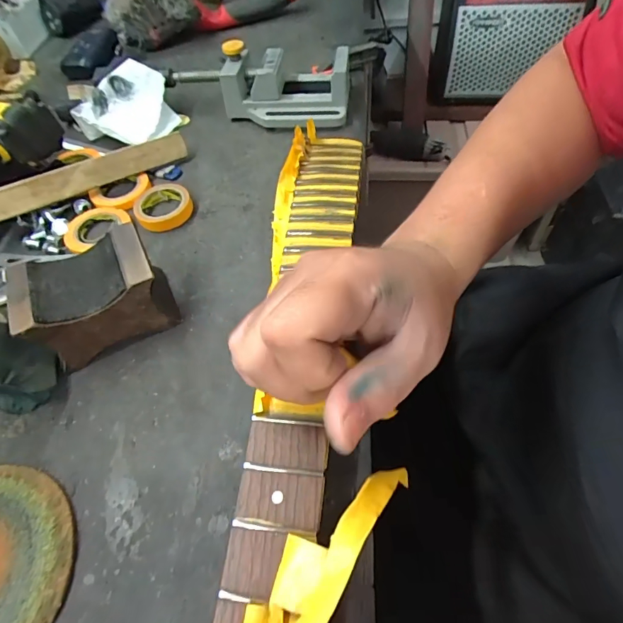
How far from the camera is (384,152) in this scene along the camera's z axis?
97.2cm

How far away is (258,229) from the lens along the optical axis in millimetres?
374

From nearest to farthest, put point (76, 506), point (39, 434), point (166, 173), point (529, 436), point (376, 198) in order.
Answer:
point (76, 506), point (39, 434), point (529, 436), point (166, 173), point (376, 198)

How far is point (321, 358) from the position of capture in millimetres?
167

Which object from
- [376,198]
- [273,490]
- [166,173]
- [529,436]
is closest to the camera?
[273,490]

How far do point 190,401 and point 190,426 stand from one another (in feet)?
0.060

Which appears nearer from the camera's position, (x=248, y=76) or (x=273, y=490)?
(x=273, y=490)

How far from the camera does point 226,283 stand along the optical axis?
0.343 m

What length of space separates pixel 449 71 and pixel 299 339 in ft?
3.544

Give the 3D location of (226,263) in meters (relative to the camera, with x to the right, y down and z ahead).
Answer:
(-0.072, -0.041, 0.355)

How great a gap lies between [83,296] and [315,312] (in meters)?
0.198

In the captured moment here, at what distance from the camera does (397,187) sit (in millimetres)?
978

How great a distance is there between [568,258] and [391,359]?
0.965 metres

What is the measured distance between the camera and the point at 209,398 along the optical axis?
286 millimetres

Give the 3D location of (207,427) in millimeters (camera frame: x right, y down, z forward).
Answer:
(-68, 76, 275)

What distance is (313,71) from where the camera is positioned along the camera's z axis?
502mm

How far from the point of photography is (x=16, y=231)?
1.294ft

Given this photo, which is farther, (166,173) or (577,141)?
(166,173)

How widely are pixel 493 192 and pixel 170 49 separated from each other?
53.6 cm

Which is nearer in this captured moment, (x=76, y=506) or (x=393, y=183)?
(x=76, y=506)

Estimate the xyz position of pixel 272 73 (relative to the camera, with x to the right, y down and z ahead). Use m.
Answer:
(-0.041, -0.246, 0.433)

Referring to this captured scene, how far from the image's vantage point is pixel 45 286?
0.929 ft

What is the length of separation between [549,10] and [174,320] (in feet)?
3.629
